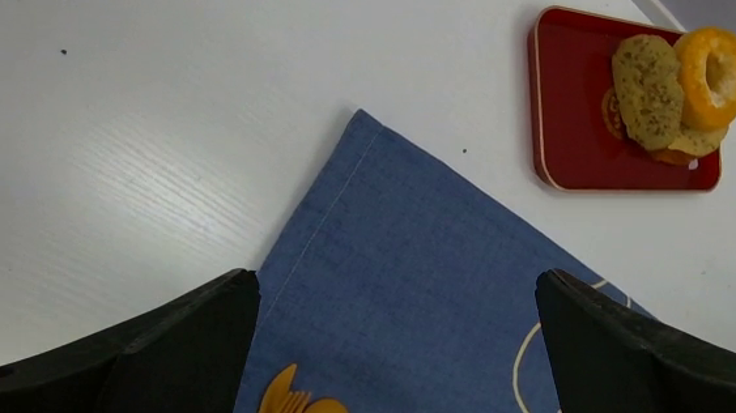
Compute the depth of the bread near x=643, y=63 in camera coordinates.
approx. 46.2 centimetres
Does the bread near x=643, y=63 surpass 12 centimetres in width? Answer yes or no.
no
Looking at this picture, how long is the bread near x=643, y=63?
approx. 10.4 centimetres
